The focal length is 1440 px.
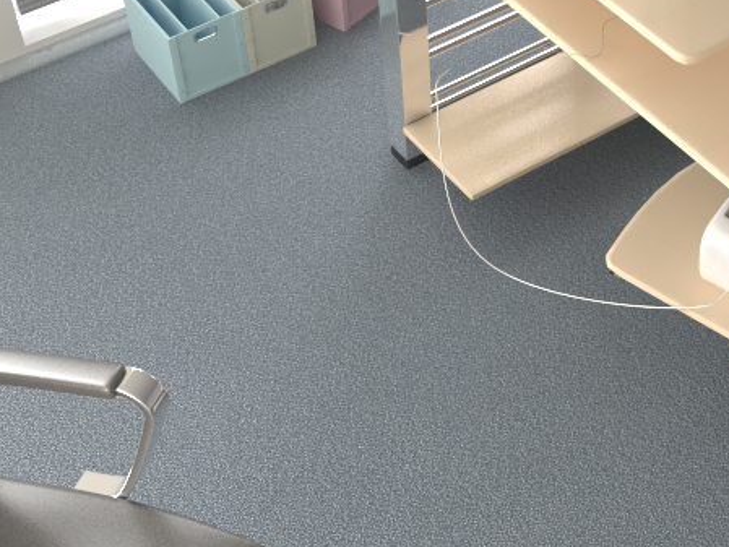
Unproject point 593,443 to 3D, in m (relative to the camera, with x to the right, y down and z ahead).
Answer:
(0.43, 0.32, 2.72)

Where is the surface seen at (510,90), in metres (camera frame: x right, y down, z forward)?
(0.33, -0.41, 3.20)

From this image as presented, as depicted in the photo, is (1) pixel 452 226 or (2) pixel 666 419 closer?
(2) pixel 666 419

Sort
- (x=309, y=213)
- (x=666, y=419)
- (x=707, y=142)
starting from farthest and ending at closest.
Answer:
(x=309, y=213)
(x=666, y=419)
(x=707, y=142)

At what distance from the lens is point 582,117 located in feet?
10.2

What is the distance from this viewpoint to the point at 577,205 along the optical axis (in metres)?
3.13

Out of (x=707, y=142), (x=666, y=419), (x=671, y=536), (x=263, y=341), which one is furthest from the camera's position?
(x=263, y=341)

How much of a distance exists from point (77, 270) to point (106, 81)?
0.61 m

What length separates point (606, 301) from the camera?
9.67 ft

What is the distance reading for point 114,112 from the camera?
11.3 ft

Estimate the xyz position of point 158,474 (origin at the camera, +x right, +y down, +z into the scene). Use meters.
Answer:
(-0.37, 0.36, 2.76)

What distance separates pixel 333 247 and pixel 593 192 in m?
0.58

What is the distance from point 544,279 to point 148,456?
1.21m

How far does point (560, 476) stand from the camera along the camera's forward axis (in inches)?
105

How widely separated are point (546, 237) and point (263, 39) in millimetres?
883

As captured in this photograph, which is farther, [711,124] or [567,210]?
[567,210]

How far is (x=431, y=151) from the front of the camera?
3.08m

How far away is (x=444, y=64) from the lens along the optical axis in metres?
3.48

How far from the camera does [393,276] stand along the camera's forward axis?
3034mm

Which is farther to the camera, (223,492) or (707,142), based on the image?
(223,492)

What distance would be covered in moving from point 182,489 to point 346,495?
0.98 ft

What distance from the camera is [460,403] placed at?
2805 millimetres

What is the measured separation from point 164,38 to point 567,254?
1.05 metres
